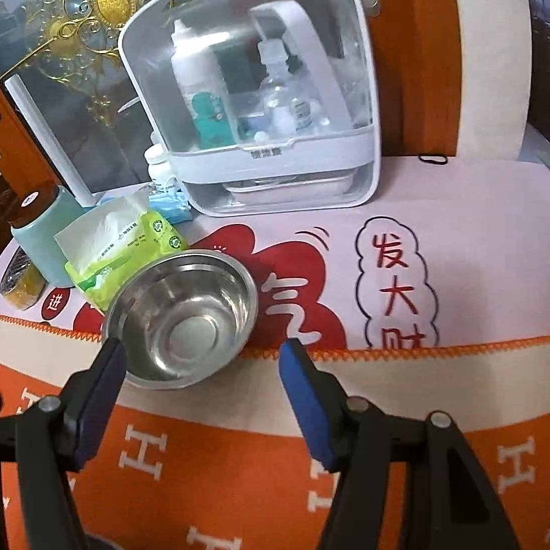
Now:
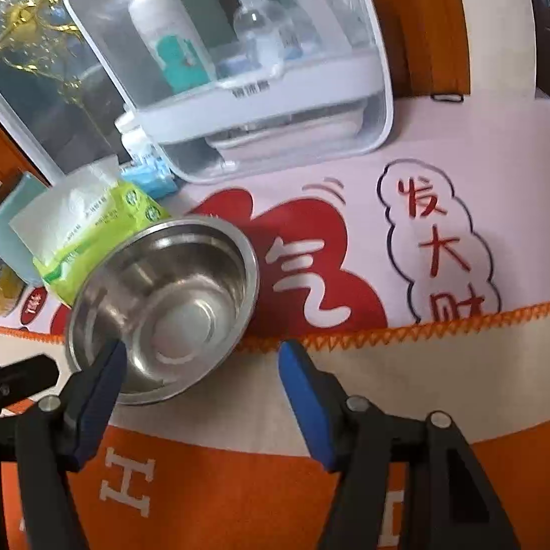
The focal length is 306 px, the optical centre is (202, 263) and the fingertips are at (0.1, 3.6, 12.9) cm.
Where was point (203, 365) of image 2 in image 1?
[210, 365]
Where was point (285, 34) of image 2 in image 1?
[300, 107]
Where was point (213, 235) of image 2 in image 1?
[223, 267]
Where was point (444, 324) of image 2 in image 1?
[389, 351]
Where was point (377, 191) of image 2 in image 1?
[355, 242]
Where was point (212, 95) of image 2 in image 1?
[234, 152]
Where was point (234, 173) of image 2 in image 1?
[241, 211]
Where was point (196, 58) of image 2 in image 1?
[223, 113]
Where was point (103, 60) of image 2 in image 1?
[143, 100]
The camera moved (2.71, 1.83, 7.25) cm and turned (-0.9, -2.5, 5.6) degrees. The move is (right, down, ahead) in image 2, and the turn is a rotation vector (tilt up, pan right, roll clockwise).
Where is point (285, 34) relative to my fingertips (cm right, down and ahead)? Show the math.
Same point in image 1: (300, 107)
Lens distortion: too large to triangulate
Estimated depth ≈ 20.2 cm
Right of the camera ≈ 7.2 cm
Down from the camera ≈ -19.8 cm
From the fingertips = (right, down, depth) − fingertips = (7.2, -19.8, 20.2) − (0.1, 3.6, 12.9) = (7.1, -23.4, 7.3) cm
Between the fingers? no
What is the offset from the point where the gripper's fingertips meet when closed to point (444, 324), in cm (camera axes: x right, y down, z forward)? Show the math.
Same point in image 1: (389, 351)
Lens distortion: too large to triangulate
Estimated depth ≈ 15.0 cm
Right of the camera ≈ 15.7 cm
Down from the camera ≈ 4.0 cm
From the fingertips = (right, down, depth) − fingertips = (15.7, 4.0, 15.0) − (0.1, 3.6, 12.9) = (15.6, 0.4, 2.1) cm
Between the fingers? no
